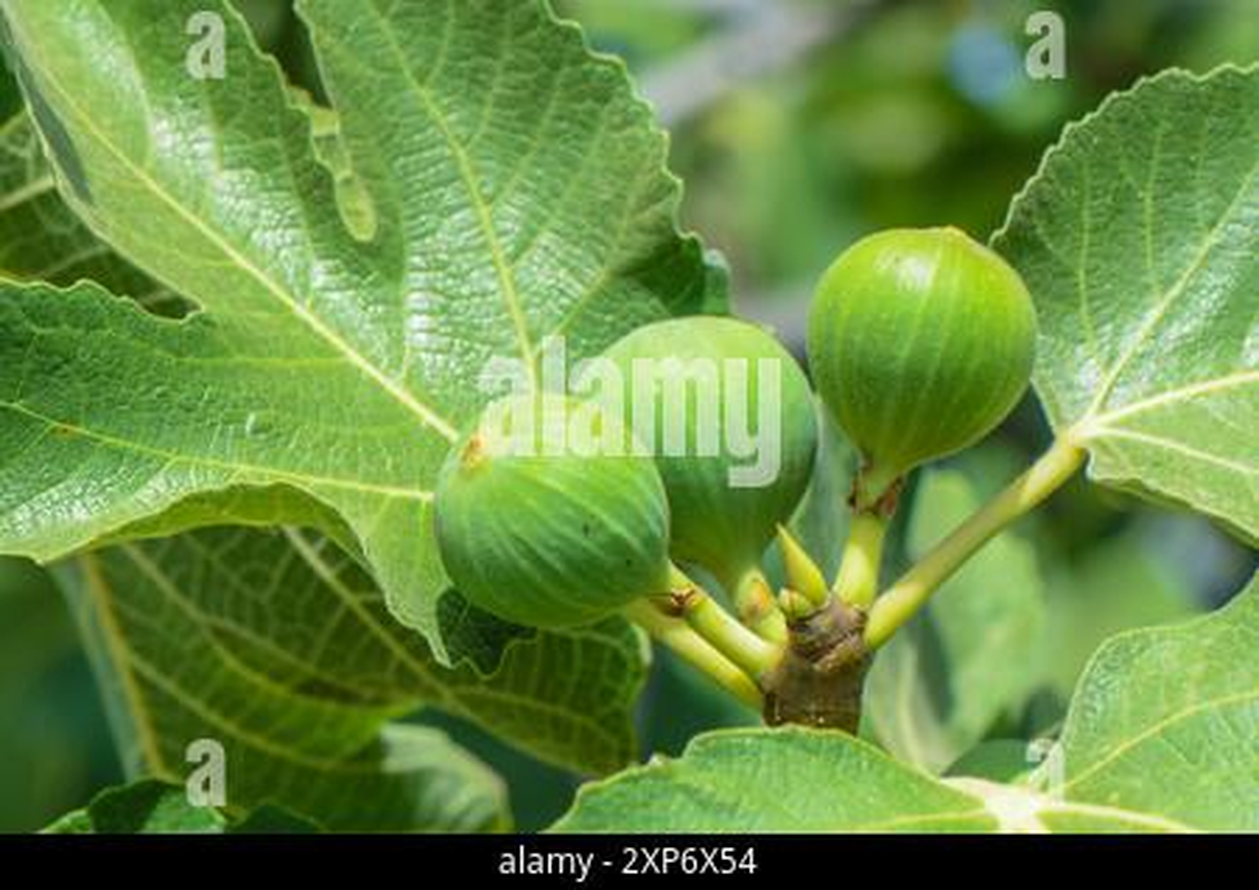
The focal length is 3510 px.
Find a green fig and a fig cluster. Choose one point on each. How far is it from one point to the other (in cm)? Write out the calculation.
Green fig: pixel (717, 435), depth ≈ 57.5 cm
Fig cluster: pixel (734, 376), depth ≈ 57.7 cm
Offset in the image plane ≈ 1.0 cm
Depth offset = 57.7 − 57.5 = 0.2 cm
Total distance = √(offset in the image plane² + depth offset²) = √(1.0² + 0.2²) = 1.0 cm
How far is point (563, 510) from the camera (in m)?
0.553
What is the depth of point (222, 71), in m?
0.630
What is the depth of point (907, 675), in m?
0.738
